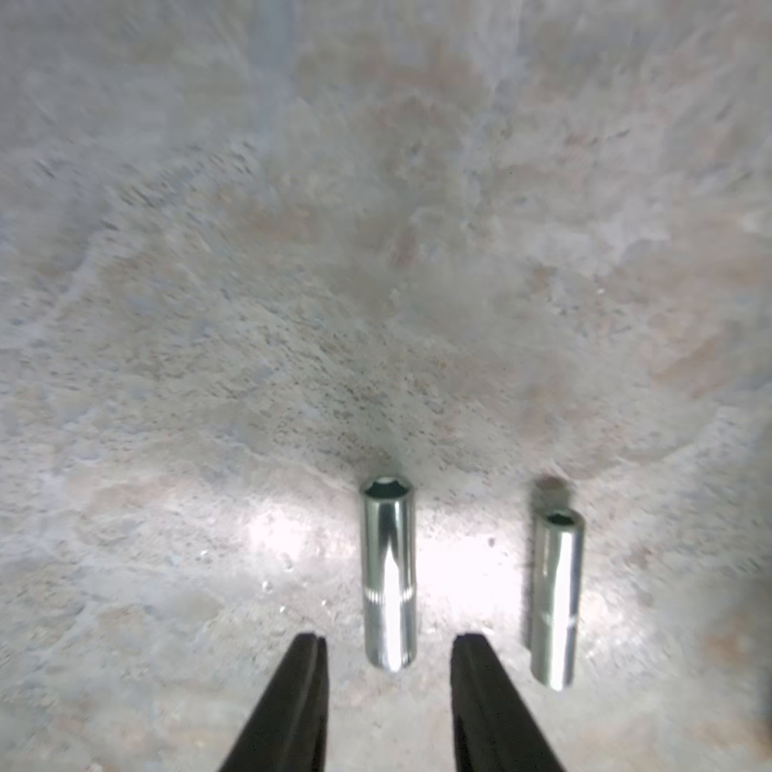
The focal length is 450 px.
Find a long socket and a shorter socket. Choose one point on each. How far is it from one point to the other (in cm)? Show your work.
Long socket: pixel (388, 572), depth ~ 12.2 cm
Shorter socket: pixel (557, 598), depth ~ 11.5 cm
Gap in the image plane ~ 4.4 cm
Depth gap = 12.2 - 11.5 = 0.7 cm
Straight-line distance = sqrt(gap in the image plane**2 + depth gap**2) = sqrt(4.4**2 + 0.7**2) = 4.5 cm
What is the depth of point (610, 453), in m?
0.12
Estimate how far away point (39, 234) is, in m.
0.11
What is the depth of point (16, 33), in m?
0.10
